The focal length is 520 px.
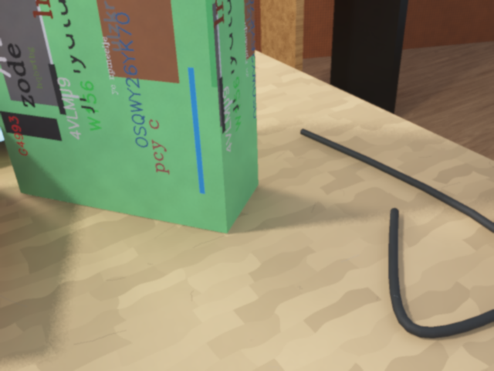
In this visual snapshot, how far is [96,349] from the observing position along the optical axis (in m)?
0.253

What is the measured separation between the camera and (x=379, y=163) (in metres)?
0.385

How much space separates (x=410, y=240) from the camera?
31.6 centimetres

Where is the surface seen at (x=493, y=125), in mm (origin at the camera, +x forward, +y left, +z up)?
(2341, -1103, 268)

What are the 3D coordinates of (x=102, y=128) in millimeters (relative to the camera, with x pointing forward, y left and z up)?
(317, 88, 34)

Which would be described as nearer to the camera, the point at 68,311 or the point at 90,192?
the point at 68,311

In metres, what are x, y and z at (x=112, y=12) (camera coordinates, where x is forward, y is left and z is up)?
(0.274, 0.071, 0.090)

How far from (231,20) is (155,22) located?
0.132 feet

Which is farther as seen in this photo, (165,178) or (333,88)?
(333,88)

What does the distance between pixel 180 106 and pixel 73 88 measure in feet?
0.228

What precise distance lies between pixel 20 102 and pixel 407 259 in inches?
10.04

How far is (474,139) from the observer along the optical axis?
223.4 centimetres

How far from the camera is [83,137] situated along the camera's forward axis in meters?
0.326

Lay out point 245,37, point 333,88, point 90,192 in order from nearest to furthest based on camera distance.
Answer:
point 245,37
point 90,192
point 333,88

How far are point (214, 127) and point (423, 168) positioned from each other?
0.586 ft

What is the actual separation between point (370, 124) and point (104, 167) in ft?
0.771

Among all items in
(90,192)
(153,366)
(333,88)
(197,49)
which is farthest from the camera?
(333,88)

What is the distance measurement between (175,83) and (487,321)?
19.9cm

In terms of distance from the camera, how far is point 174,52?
27.3cm

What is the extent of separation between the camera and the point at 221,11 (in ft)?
0.868

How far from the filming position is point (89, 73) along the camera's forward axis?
300 mm

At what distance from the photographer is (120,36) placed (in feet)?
0.919

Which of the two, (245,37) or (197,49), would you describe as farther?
(245,37)
